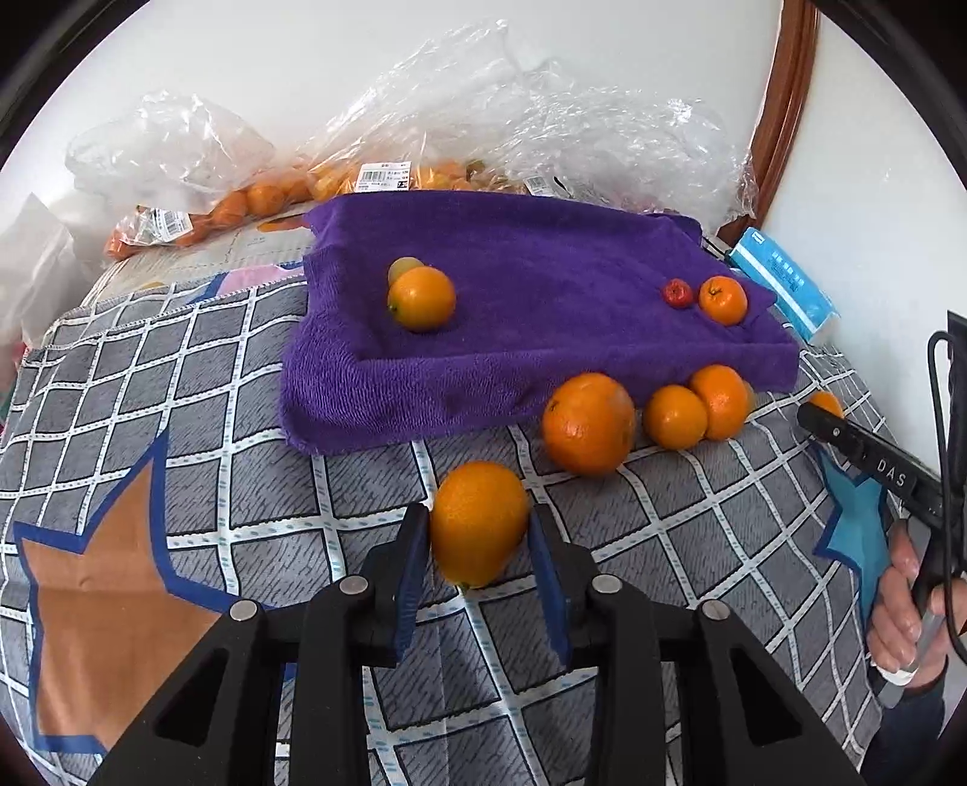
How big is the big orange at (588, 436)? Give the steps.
Real size: about 3.9 cm
Edge pixels: (588, 373), (588, 474)
Size in pixels = 474 - 373 = 101 px
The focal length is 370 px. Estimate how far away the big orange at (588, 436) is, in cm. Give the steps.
Depth = focal length * real size / size in pixels = 370 * 3.9 / 101 = 14.3 cm
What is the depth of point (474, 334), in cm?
19.2
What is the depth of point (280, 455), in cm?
12.9
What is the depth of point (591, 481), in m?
0.15
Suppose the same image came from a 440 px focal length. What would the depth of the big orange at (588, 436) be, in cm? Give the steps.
Depth = focal length * real size / size in pixels = 440 * 3.9 / 101 = 17.0 cm
